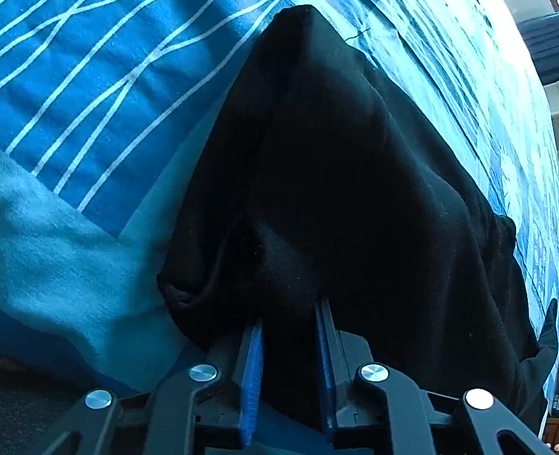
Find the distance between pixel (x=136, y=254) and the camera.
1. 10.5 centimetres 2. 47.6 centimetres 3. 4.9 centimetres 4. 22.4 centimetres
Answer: 1
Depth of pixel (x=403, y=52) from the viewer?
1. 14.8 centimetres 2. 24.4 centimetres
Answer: 2
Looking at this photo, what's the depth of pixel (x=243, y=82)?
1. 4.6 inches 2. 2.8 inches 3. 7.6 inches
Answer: 1
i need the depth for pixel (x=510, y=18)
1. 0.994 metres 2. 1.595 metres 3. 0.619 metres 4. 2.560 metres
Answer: 1
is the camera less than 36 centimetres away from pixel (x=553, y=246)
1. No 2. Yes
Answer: 1
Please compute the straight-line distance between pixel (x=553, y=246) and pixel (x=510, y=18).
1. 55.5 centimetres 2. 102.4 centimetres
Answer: 2
